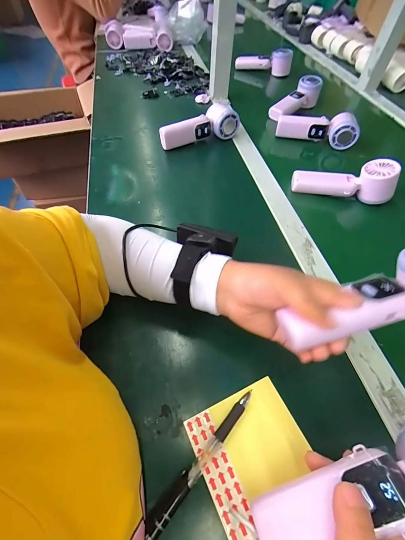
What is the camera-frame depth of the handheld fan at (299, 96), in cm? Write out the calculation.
Opposite edges: (274, 121), (320, 76)
True size across the line of sight ≈ 15.7 cm
Size in pixels = √((320 − 274)² + (121 − 76)²) = 64 px
Focal length ≈ 260 px
Depth = focal length × true size / size in pixels = 260 × 15.7 / 64 = 63.8 cm
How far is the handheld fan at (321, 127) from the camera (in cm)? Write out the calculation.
Opposite edges: (275, 134), (360, 130)
True size across the line of sight ≈ 18.5 cm
Size in pixels = √((360 − 275)² + (134 − 130)²) = 85 px
Depth = focal length × true size / size in pixels = 260 × 18.5 / 85 = 56.6 cm
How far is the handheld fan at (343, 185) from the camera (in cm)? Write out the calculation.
Opposite edges: (291, 181), (397, 181)
True size across the line of sight ≈ 18.4 cm
Size in pixels = 397 − 291 = 106 px
Depth = focal length × true size / size in pixels = 260 × 18.4 / 106 = 45.1 cm
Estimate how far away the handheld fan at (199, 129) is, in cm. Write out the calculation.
Opposite edges: (159, 132), (239, 118)
True size across the line of sight ≈ 16.9 cm
Size in pixels = √((239 − 159)² + (132 − 118)²) = 81 px
Depth = focal length × true size / size in pixels = 260 × 16.9 / 81 = 54.2 cm
